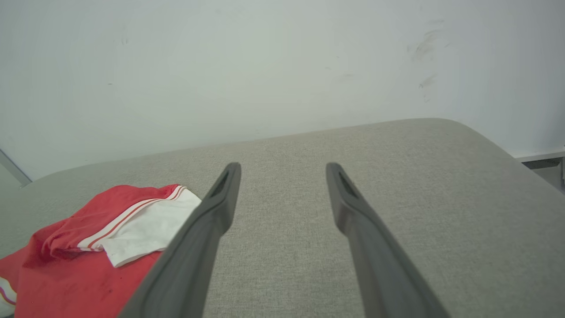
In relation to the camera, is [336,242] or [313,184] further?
[313,184]

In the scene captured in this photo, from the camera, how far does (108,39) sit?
1.726ft

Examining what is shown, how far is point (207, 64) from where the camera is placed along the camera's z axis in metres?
0.554

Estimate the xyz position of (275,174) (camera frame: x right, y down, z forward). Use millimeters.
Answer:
(-10, 29, 356)

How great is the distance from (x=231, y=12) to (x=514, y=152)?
0.957 m

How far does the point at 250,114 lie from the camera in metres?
0.626

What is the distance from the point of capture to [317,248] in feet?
0.788

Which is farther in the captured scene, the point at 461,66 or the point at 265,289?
the point at 461,66

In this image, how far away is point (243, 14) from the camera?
493mm

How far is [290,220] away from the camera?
275 mm

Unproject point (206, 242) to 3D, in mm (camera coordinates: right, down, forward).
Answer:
(-24, 28, 69)

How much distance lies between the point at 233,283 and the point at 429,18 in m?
0.655

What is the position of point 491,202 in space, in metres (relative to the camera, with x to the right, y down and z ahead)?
(0.259, 0.056, 0.254)

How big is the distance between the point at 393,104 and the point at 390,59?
0.123 m

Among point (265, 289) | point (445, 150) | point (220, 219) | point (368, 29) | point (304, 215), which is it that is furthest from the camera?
point (368, 29)

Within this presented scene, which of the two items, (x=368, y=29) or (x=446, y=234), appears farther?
(x=368, y=29)

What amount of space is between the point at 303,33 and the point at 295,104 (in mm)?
176

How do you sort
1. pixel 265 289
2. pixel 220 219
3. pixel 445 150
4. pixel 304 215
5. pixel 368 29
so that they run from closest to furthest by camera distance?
pixel 220 219 → pixel 265 289 → pixel 304 215 → pixel 445 150 → pixel 368 29

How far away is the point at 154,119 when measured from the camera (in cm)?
64.2

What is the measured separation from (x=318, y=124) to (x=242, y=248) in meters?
0.461

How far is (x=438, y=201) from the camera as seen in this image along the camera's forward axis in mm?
267

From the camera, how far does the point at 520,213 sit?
0.771 feet

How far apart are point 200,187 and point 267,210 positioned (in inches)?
5.41
